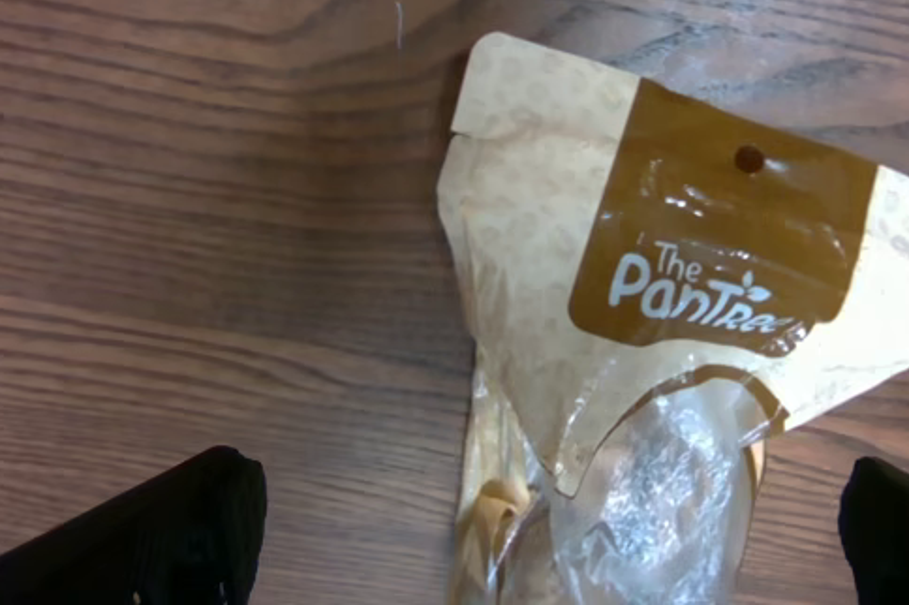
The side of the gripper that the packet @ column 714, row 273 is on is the right.
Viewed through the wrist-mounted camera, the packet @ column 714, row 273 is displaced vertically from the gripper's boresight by 0.005 m up.
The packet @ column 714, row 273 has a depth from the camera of 0.150 m.
